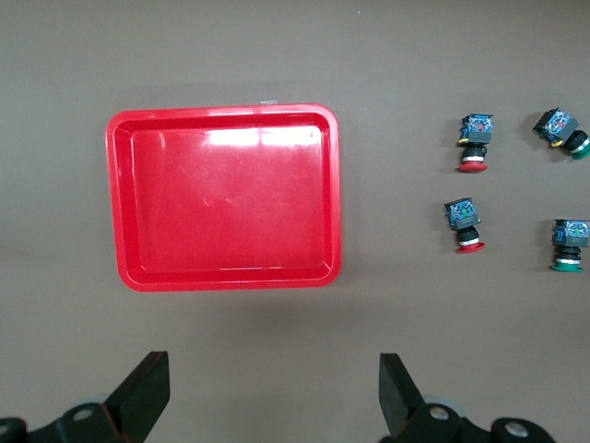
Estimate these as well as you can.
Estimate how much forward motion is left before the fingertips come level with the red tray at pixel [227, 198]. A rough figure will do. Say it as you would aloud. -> Thirty-nine centimetres.
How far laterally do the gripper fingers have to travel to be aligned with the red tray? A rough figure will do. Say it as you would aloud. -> Ten centimetres to the left.
